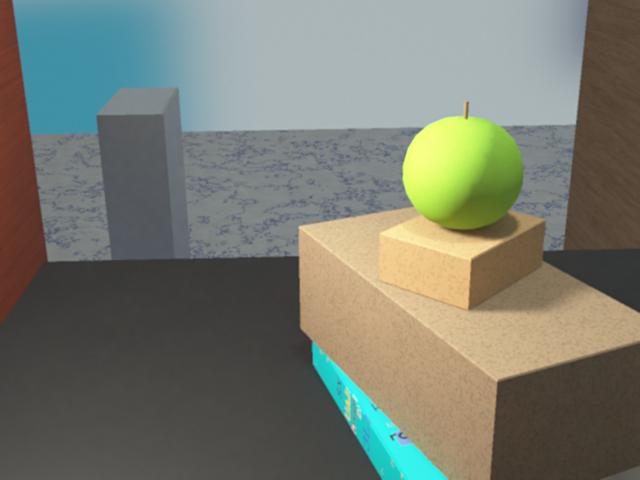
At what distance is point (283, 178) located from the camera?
3.74 metres

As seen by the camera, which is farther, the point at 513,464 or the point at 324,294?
the point at 324,294

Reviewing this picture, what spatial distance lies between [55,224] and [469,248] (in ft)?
9.69

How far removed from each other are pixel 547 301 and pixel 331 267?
145 millimetres

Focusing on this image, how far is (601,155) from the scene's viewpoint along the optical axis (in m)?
2.42

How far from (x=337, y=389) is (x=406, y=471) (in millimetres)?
116

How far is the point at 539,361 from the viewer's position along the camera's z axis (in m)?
0.42

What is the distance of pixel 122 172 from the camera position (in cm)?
163.7

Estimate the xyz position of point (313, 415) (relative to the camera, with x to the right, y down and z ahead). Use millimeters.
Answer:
(-4, 118, 575)

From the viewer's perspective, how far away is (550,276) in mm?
520

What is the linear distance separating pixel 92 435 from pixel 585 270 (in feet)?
1.55

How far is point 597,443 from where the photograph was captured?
455mm

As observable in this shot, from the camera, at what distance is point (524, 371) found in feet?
1.36

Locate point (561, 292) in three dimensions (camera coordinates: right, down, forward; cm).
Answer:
(14.0, 3.1, 49.9)

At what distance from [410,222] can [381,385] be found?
0.10 m

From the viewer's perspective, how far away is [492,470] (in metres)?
0.43

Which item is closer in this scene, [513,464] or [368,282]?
[513,464]

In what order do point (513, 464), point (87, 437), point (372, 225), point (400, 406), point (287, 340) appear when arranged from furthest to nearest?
point (287, 340) > point (372, 225) > point (87, 437) > point (400, 406) > point (513, 464)

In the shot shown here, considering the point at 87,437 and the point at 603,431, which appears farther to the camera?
the point at 87,437

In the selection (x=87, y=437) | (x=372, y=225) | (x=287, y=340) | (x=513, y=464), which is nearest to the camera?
(x=513, y=464)

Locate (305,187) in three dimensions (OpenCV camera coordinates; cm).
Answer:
(-6.1, -22.1, 361.9)

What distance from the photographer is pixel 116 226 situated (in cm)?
167.7

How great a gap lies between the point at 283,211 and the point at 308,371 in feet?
8.93
